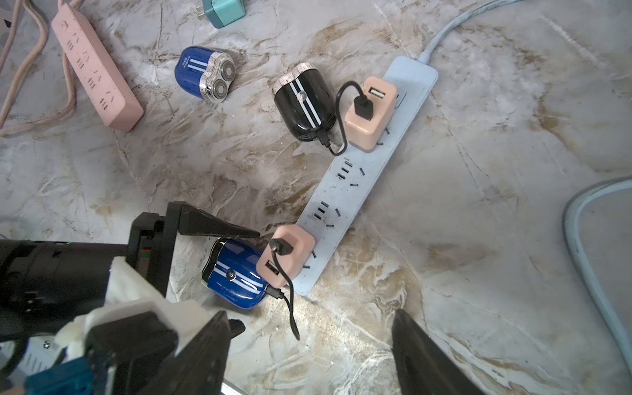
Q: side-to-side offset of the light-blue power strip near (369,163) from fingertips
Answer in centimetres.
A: 5.2 cm to the right
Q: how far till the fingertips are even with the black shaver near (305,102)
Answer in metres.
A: 0.173 m
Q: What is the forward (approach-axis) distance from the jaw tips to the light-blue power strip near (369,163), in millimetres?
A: 131 mm
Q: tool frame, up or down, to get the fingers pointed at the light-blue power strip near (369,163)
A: up
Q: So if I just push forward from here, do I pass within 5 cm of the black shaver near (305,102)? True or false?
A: false
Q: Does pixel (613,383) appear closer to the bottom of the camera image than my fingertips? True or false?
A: true
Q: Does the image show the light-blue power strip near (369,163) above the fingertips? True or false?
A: true
